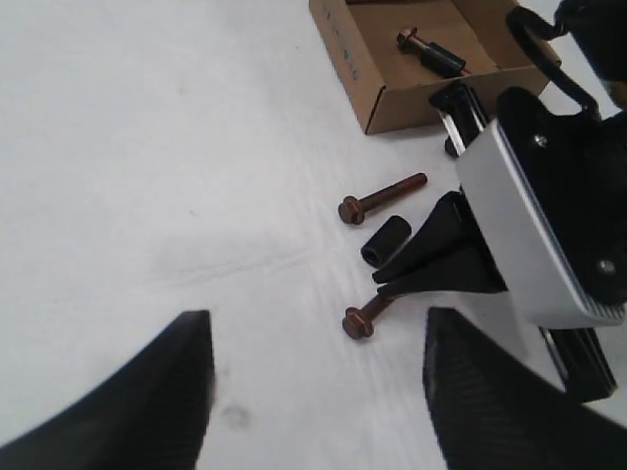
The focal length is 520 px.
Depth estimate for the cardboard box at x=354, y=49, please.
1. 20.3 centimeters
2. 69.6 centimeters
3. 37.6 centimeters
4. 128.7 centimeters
3. 37.6 centimeters
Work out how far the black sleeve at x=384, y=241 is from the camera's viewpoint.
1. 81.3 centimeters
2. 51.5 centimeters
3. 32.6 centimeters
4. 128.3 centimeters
3. 32.6 centimeters
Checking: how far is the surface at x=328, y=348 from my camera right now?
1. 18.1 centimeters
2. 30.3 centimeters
2. 30.3 centimeters
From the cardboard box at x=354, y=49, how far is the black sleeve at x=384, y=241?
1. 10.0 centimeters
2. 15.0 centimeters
2. 15.0 centimeters
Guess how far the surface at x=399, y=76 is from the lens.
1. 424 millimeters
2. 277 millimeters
1. 424 millimeters
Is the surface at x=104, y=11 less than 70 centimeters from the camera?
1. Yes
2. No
1. Yes
